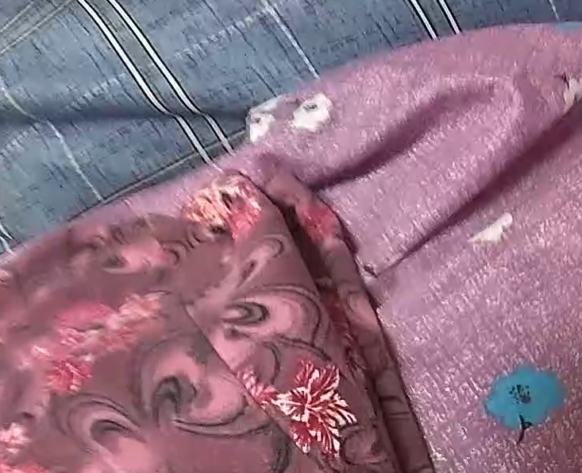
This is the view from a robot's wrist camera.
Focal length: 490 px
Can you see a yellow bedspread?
No

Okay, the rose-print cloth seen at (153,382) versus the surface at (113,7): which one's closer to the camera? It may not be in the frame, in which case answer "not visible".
The rose-print cloth seen at (153,382) is closer.

